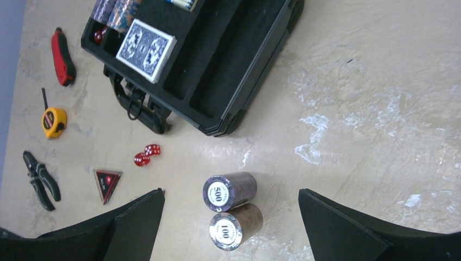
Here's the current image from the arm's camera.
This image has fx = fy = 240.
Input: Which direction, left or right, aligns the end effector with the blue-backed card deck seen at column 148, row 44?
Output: left
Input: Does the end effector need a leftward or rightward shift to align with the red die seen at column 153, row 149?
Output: left
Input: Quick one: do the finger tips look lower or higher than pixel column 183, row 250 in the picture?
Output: higher
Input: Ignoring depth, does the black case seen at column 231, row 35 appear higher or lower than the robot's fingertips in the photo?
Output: higher
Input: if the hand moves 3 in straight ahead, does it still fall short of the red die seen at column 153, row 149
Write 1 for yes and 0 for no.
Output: 1
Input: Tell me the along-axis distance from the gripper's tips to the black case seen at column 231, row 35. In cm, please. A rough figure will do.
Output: 22
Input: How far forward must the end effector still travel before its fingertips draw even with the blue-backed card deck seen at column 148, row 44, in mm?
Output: 247
